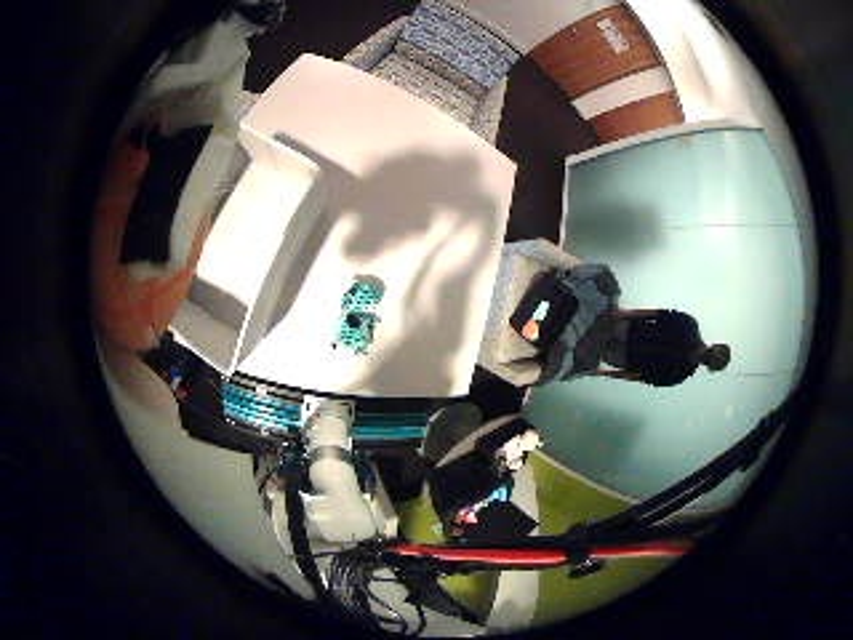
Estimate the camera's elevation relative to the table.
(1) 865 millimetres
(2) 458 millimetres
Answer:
2
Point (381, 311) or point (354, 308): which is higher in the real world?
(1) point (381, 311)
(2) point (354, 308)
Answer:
2
